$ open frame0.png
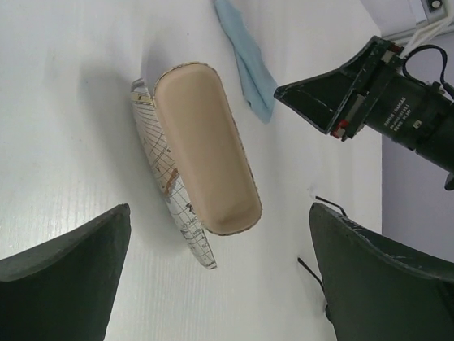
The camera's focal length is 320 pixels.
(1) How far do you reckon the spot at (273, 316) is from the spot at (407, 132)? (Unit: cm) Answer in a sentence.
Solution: It comes to 26.4 centimeters.
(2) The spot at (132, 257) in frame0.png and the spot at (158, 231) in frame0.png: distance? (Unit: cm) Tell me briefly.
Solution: roughly 3.1 centimeters
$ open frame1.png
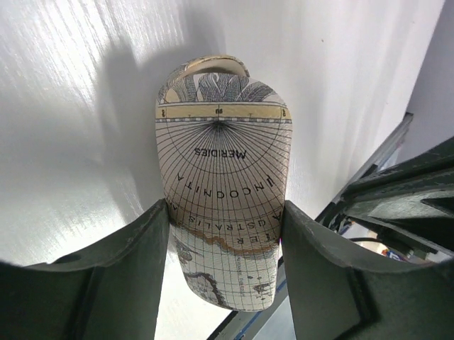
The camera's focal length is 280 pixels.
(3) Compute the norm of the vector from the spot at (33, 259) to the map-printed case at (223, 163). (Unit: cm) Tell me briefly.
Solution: Roughly 10.0 centimeters in a straight line.
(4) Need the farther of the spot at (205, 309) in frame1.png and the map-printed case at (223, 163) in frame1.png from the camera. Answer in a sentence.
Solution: The spot at (205, 309) in frame1.png lies farther out.
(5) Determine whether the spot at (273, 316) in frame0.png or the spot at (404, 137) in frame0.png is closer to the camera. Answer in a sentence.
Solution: The spot at (404, 137) in frame0.png is closer to the camera.
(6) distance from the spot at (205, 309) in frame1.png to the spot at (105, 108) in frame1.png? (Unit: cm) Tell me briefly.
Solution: 23.5 centimeters or so.
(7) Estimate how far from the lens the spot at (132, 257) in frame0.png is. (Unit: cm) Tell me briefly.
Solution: Depth: 24.6 centimeters.
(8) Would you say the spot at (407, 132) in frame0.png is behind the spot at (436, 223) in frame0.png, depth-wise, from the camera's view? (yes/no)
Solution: no
